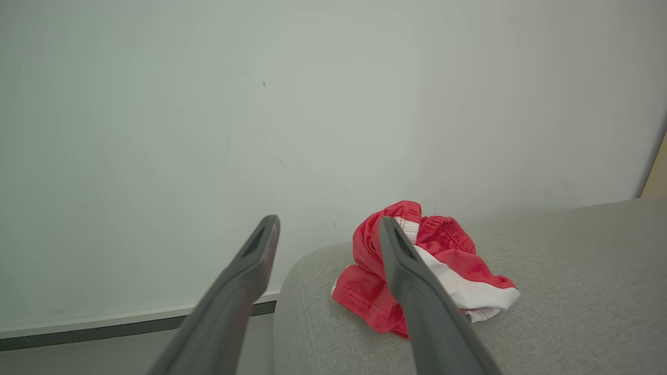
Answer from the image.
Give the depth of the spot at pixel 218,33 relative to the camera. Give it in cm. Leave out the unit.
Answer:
46.4
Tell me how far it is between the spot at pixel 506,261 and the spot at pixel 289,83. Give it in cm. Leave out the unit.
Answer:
49.7
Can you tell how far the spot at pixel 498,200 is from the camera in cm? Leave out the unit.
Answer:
77.8
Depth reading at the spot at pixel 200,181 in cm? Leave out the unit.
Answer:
55.2
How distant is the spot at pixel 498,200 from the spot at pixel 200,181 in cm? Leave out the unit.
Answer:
83.5
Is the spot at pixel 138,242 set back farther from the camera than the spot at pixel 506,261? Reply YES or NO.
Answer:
YES
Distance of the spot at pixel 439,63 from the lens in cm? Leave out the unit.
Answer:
58.1
